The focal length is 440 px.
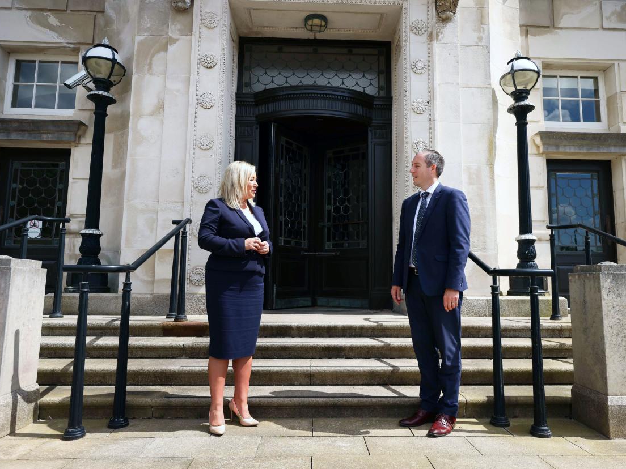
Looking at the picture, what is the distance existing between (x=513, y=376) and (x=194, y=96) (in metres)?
5.40

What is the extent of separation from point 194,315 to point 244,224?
3122 millimetres

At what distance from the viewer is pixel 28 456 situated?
287 centimetres

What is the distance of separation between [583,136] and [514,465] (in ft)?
21.3

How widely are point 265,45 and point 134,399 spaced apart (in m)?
5.94

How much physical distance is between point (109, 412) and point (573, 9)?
9417 millimetres

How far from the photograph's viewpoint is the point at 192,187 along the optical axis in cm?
629

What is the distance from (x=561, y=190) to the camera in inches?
305

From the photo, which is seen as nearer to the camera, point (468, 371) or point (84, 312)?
point (84, 312)

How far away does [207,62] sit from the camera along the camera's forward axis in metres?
6.47

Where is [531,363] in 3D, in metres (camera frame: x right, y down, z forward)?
(2.06, 1.22, 4.11)

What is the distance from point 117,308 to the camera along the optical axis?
591 centimetres

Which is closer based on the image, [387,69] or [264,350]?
[264,350]

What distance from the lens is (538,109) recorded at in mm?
7581

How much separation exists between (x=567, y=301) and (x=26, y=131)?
922 centimetres

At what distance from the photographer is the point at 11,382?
333cm

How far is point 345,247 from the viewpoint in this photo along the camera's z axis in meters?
7.43

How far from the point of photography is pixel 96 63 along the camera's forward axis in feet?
18.6

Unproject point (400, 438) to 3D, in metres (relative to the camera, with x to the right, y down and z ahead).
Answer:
(0.63, 1.45, 3.13)

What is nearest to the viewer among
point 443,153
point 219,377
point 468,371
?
point 219,377

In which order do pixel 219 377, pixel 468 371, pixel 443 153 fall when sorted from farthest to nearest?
pixel 443 153 > pixel 468 371 > pixel 219 377

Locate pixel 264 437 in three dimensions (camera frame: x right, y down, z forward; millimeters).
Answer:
(-344, 1452, 3168)

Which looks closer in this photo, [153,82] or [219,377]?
[219,377]
